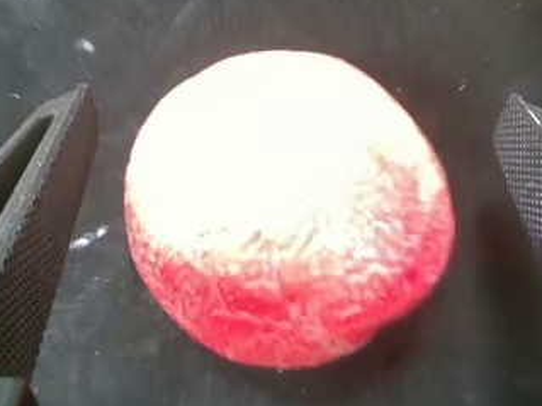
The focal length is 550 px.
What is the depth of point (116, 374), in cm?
15.3
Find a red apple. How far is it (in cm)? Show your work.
Pixel: (289, 219)
Edges: (187, 80), (375, 331)
Span in the image = sqrt((375 - 187)^2 + (331 - 80)^2) = 314 px
True span: about 5.7 cm
Depth = focal length * true span / span in the image = 550 * 5.7 / 314 = 10.0 cm
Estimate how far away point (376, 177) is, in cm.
9.5
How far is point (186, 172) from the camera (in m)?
0.097
